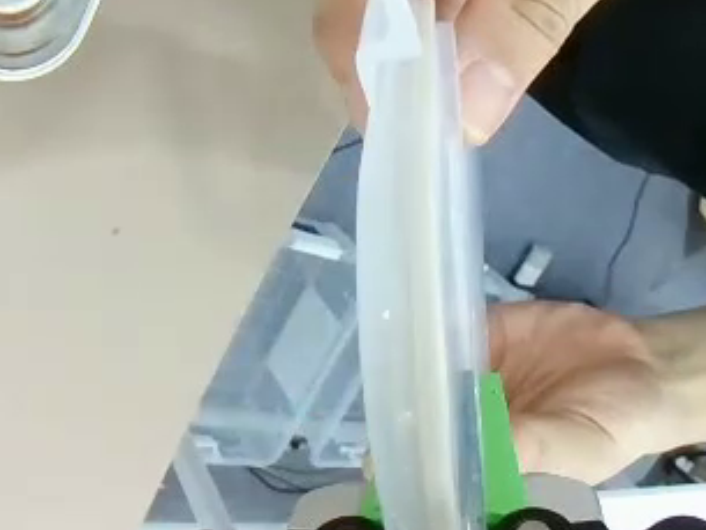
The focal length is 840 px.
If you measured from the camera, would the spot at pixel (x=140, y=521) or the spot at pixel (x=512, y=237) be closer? spot at pixel (x=140, y=521)
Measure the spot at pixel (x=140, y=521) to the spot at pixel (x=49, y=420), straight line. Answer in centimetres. 11.0
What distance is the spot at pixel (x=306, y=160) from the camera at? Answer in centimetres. 43.7
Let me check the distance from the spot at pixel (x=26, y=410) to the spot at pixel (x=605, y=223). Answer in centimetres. 167.5
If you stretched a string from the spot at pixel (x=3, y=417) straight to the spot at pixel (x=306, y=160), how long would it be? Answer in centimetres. 22.5
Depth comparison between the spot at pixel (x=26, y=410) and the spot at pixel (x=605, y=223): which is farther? spot at pixel (x=605, y=223)
